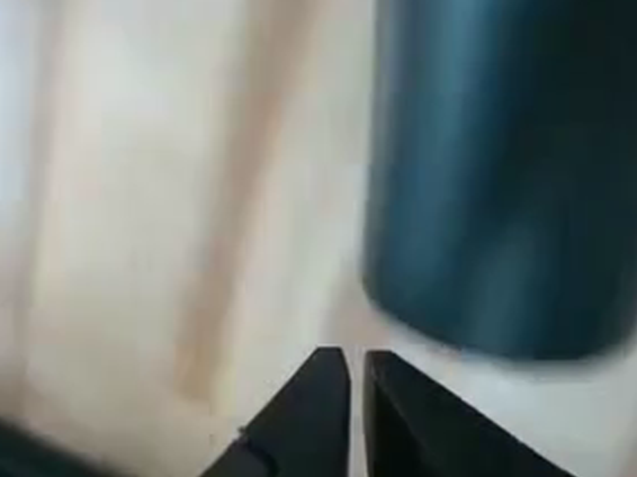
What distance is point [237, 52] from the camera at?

~0.191 meters

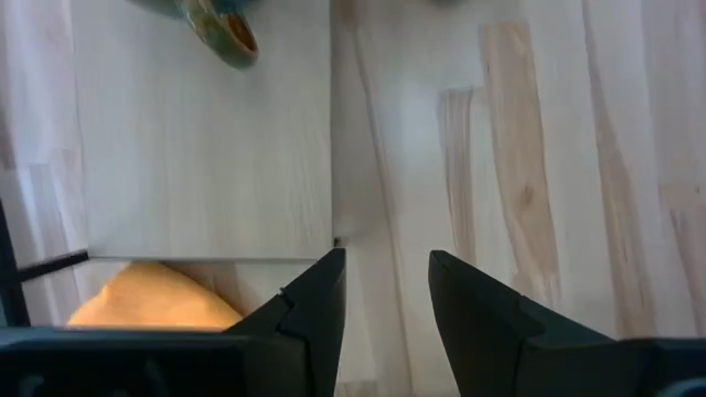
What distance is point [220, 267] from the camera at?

~0.323 meters

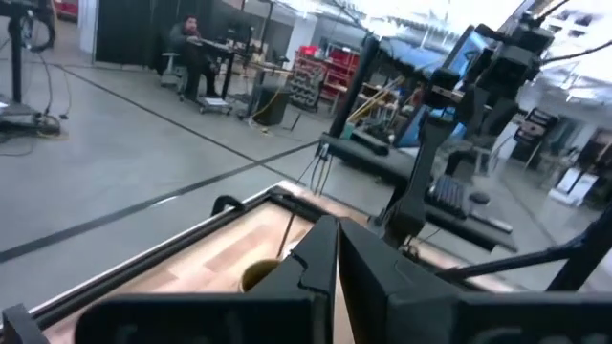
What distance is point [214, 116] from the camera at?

~4.308 meters

